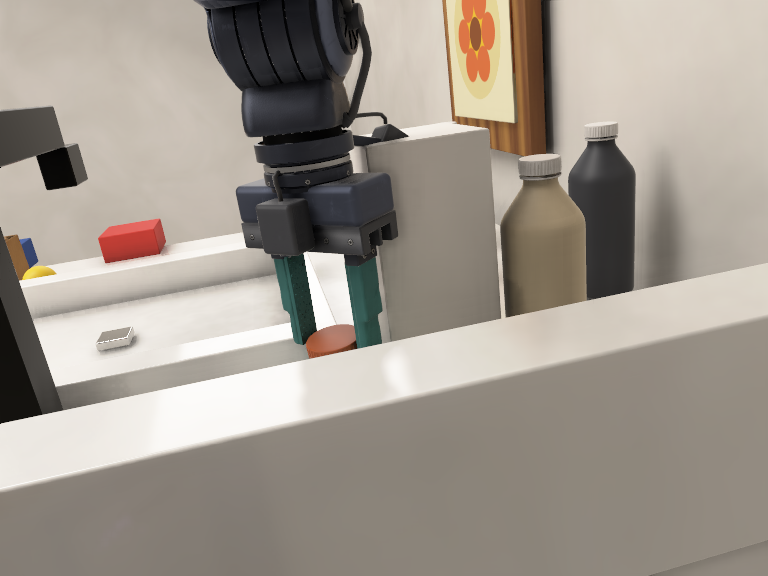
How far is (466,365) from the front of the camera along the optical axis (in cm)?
28.1

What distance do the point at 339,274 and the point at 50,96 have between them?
2603 millimetres

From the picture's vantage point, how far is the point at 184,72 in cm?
293.3

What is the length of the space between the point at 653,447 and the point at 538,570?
0.085 meters

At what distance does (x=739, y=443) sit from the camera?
311mm

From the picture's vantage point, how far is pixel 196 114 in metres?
3.001

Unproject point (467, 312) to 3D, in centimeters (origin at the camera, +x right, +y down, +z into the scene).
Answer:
(7.1, 2.1, 51.6)

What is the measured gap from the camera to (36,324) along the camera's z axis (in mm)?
810

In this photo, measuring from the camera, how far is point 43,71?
2803 millimetres

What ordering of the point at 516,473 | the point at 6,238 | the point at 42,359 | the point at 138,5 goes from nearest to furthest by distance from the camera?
the point at 516,473
the point at 42,359
the point at 6,238
the point at 138,5

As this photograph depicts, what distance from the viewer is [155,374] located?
522 mm

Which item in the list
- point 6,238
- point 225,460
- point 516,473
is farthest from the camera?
point 6,238

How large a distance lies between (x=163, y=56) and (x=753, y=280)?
3.052 metres

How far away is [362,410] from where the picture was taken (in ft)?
0.845

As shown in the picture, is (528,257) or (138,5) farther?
(138,5)

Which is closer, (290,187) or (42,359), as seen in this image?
(290,187)

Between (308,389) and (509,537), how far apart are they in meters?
0.123

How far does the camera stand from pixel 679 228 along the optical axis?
68.0 centimetres

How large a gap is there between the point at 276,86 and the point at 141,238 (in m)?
0.825

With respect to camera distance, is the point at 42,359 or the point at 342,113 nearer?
the point at 342,113

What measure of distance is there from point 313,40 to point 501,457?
0.861ft

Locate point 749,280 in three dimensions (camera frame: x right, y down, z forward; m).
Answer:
(0.200, -0.004, 0.333)

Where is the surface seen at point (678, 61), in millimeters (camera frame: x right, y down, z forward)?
(306, -235, 632)
